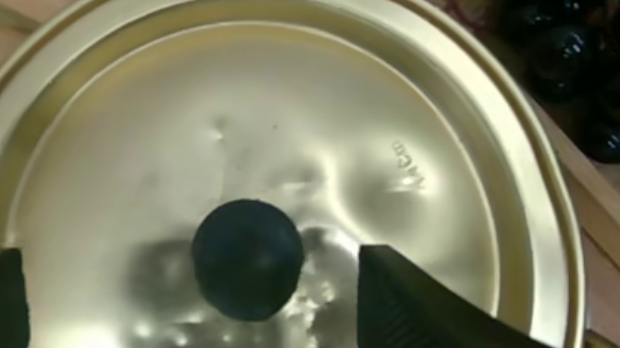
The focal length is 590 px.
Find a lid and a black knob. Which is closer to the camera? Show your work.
Lid: at (288, 115), depth: about 16.0 cm
Black knob: at (246, 258), depth: about 12.4 cm
Compare the depths: 12.4 < 16.0
Closer to the camera: black knob
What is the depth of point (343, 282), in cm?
15.0
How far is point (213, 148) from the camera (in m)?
0.157
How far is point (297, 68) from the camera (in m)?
0.164
